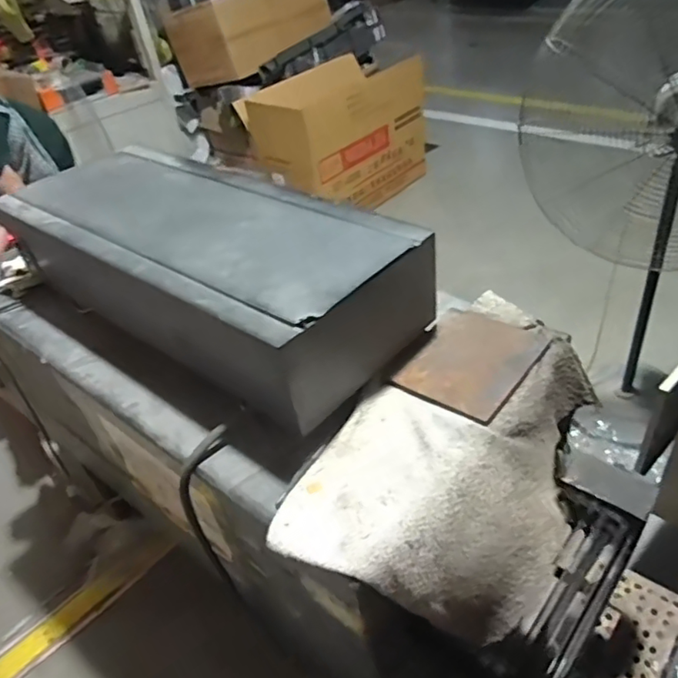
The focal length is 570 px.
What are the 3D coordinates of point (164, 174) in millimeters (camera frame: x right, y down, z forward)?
(-327, -309, 1129)

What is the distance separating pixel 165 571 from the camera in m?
1.640

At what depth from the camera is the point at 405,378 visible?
2.830ft

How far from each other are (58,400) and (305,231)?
2.419 ft

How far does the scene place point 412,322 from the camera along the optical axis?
93.8 cm

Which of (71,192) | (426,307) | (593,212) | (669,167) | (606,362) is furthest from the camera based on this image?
(606,362)

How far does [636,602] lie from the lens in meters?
1.253

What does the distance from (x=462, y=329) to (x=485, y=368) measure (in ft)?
0.306

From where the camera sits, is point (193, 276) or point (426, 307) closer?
point (193, 276)

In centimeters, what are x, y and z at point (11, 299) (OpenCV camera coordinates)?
(-66.0, -7.5, 121.0)

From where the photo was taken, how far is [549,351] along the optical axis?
0.861m

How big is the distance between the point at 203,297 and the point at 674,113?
119.1 cm

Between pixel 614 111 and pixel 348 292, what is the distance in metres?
1.134

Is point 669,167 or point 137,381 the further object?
point 669,167

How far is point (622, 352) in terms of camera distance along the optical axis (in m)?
1.956

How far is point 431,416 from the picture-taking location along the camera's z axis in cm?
79.6

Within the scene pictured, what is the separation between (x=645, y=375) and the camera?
215.9 cm

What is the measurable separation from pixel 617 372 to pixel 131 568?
5.792 feet

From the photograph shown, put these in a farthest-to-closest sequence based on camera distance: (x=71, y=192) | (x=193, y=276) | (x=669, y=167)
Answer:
1. (x=669, y=167)
2. (x=71, y=192)
3. (x=193, y=276)

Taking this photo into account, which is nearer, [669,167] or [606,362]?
[669,167]

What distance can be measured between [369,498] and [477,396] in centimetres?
22.4

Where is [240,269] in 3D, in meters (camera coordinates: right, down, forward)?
(-0.136, -0.095, 0.819)

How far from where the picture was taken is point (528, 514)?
0.710 m
